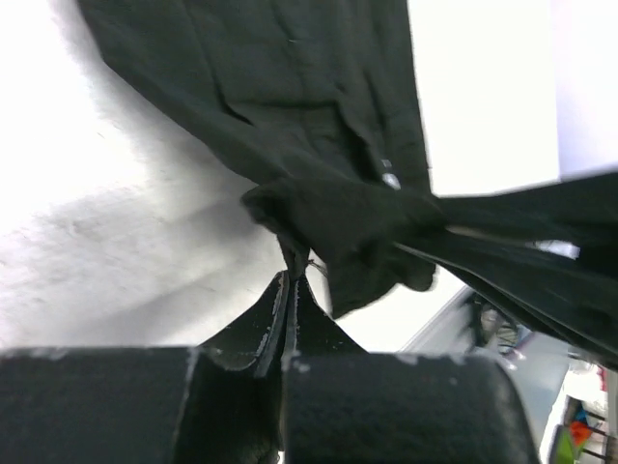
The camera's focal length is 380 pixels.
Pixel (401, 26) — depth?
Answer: Looks like 29.2 centimetres.
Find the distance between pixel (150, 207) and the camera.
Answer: The depth is 17.9 centimetres.
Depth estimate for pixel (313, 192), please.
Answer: Approximately 14.5 centimetres.
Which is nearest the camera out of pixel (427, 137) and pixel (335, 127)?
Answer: Looks like pixel (335, 127).
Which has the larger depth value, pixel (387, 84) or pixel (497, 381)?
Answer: Pixel (387, 84) is further away.
